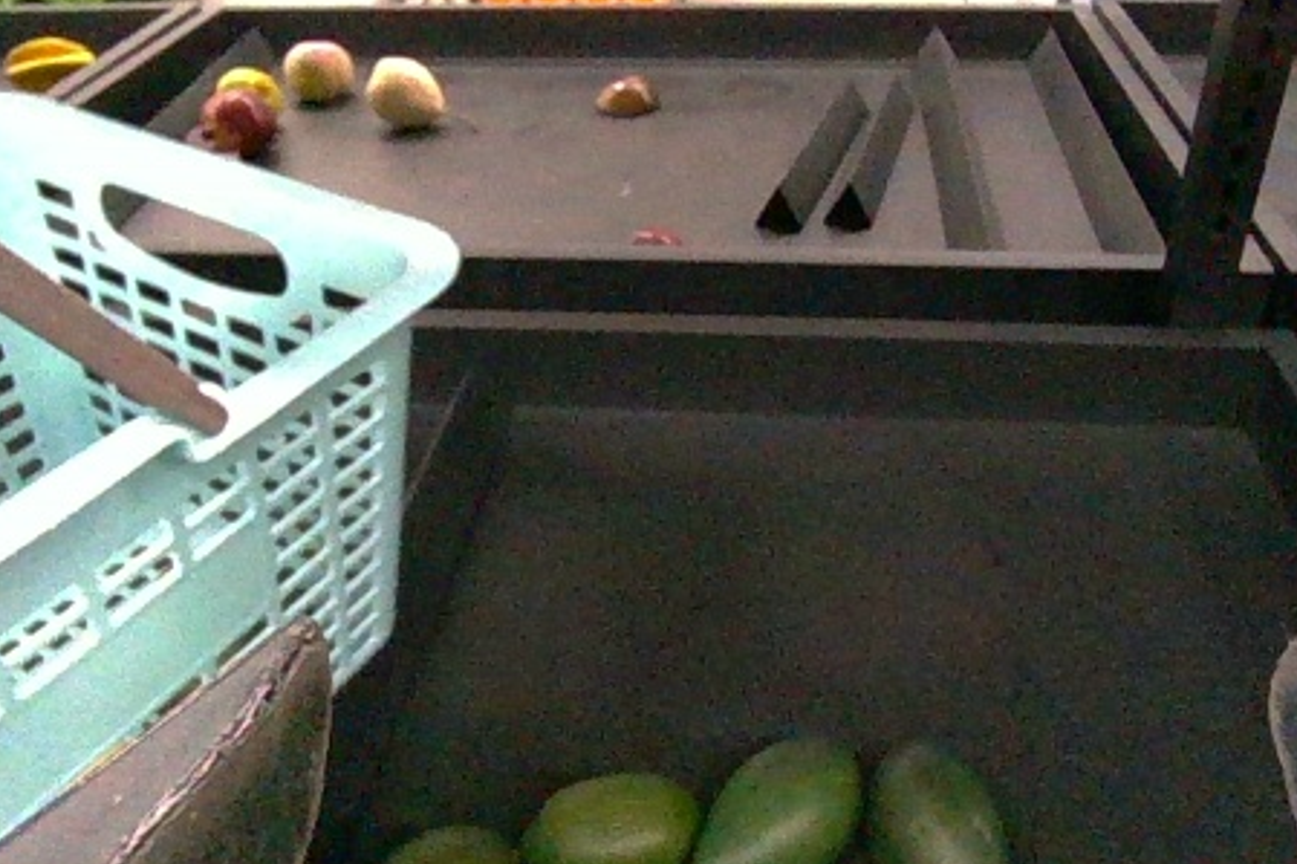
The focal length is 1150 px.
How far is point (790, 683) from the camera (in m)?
0.62
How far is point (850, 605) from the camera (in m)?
0.68
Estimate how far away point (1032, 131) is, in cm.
127.4
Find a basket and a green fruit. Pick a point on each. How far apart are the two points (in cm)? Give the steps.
Basket: pixel (27, 562), depth ≈ 30.2 cm
Green fruit: pixel (784, 813), depth ≈ 51.7 cm
Difference in the image plane ≈ 25.7 cm
Depth difference = 51.7 - 30.2 = 21.5 cm
Distance = √(difference in the image plane² + depth difference²) = √(25.7² + 21.5²) = 33.5 cm
